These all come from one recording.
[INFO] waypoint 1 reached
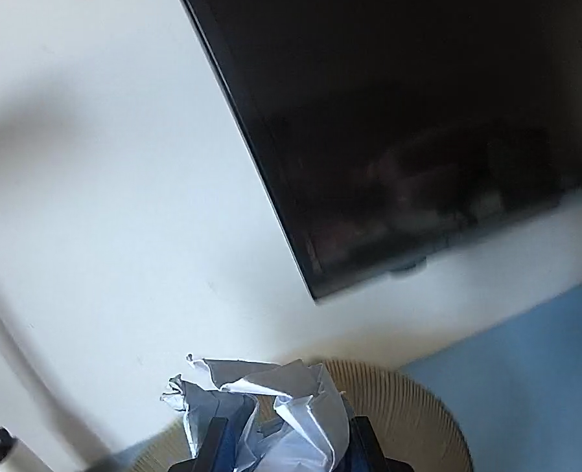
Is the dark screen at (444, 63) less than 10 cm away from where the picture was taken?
No
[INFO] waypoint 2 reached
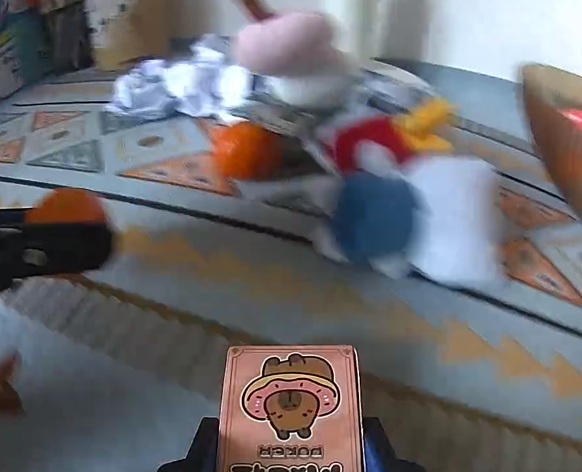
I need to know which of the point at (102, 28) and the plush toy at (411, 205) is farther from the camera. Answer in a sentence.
Comparing the plush toy at (411, 205) and the point at (102, 28), the more distant object is the point at (102, 28).
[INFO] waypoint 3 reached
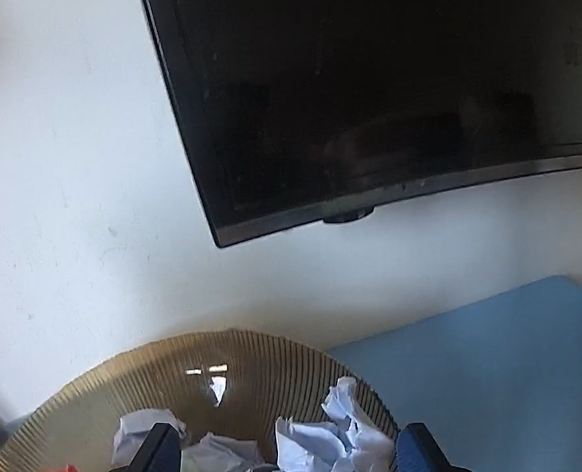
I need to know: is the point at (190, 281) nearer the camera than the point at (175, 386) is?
No
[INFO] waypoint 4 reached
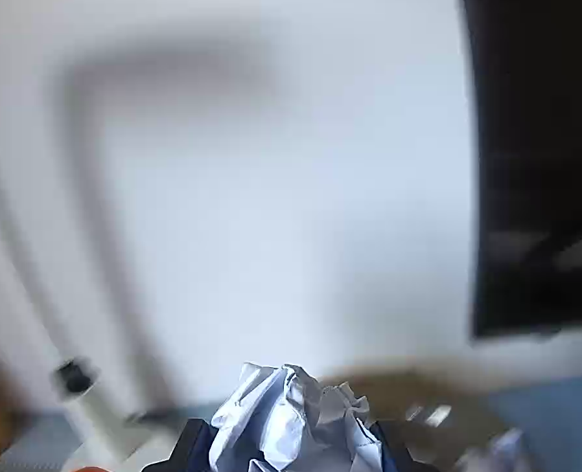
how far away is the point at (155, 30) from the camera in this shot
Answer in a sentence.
Seen from the camera, the point at (155, 30) lies at a depth of 31.0 cm.
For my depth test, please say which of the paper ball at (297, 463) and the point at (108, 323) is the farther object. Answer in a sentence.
Between the paper ball at (297, 463) and the point at (108, 323), the one lying at greater depth is the point at (108, 323).
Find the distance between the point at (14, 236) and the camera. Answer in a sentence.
The estimated depth of the point at (14, 236) from the camera is 30.8 cm.
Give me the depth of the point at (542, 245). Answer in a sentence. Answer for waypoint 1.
The distance from the camera to the point at (542, 245) is 37.9 cm.
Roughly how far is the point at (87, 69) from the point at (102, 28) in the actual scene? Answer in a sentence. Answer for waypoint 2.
The direct distance between the point at (87, 69) and the point at (102, 28) works out to 9.5 cm.
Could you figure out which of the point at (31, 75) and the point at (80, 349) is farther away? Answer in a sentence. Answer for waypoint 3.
Of the two, the point at (31, 75) and the point at (80, 349), the farther is the point at (80, 349).
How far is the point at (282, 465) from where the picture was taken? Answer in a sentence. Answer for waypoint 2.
In camera coordinates, the point at (282, 465) has a depth of 9.3 cm.
